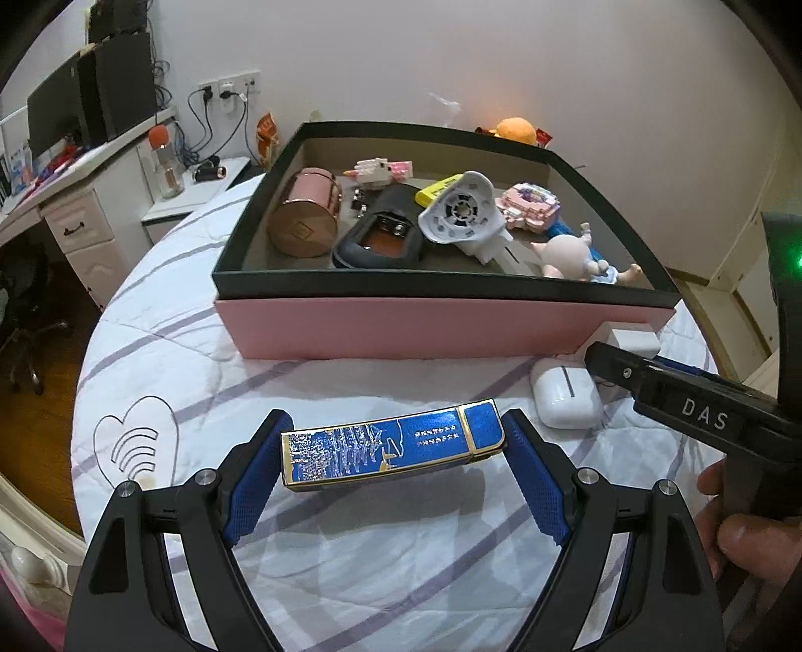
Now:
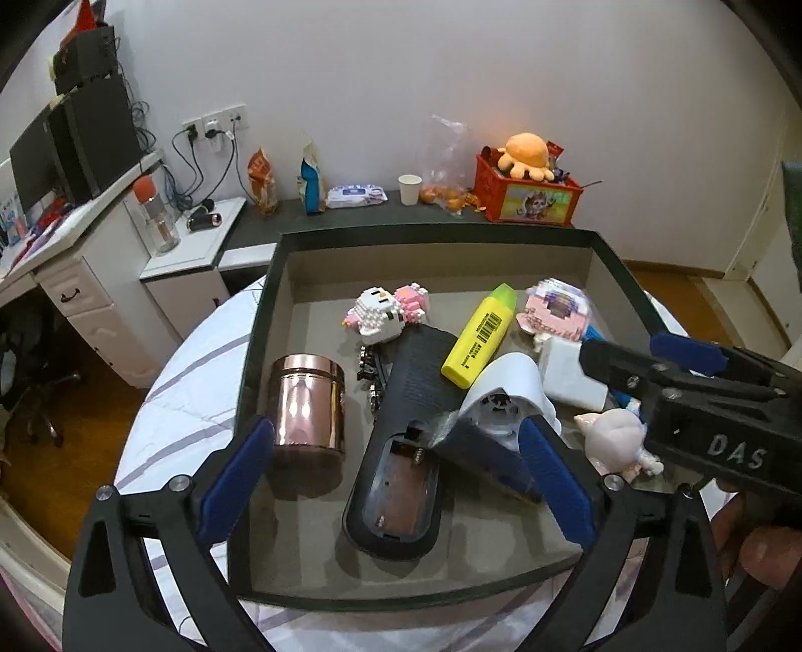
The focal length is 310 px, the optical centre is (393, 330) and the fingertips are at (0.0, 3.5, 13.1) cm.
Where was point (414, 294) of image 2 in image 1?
[401, 162]
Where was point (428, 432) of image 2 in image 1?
[406, 216]
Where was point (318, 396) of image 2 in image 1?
[322, 185]
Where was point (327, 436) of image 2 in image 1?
[326, 205]
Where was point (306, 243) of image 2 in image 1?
[321, 131]
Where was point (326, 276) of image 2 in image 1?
[332, 159]
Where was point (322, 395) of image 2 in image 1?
[325, 186]
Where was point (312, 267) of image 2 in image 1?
[322, 149]
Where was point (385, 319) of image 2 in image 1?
[377, 166]
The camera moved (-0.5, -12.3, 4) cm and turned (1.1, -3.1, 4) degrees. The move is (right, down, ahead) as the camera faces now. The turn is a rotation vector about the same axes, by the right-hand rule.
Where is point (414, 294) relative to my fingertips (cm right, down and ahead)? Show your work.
Match in image 1: (401, 162)
Lens distortion: too large to triangulate
Estimated depth ≈ 21.4 cm
Right of the camera = (x - centre x) * depth / focal length = (414 - 393) * 21.4 / 310 = 1.4 cm
Down from the camera = (y - centre y) * depth / focal length = (294 - 330) * 21.4 / 310 = -2.5 cm
Offset = (right, down, depth) - fingertips = (1.4, -2.5, 21.4) - (0.0, 3.5, 13.1) = (1.4, -6.0, 8.3) cm
Between the fingers? no
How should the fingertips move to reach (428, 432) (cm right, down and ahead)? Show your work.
Match in image 1: (406, 216)
Lens distortion: small
Without the rotation = (406, 216) rotated by (-1.1, 3.1, -4) degrees = (415, 221)
Disparity in y = 221 - 432 = -211 px
Pixels from centre = 221 - 330 = -109 px
Depth = (focal length * move down - pixels from centre * move ahead) / disparity = (310 * (-12.3) - (-109) * 4) / (-211) = (-3813 - (-436)) / (-211) = -3377 / (-211) = 16.0 cm
Right of the camera ≈ 1.9 cm
Down from the camera ≈ 5.5 cm
Offset = (right, down, depth) - fingertips = (1.9, 5.5, 16.0) - (0.0, 3.5, 13.1) = (1.9, 2.0, 2.9) cm
Between the fingers? no
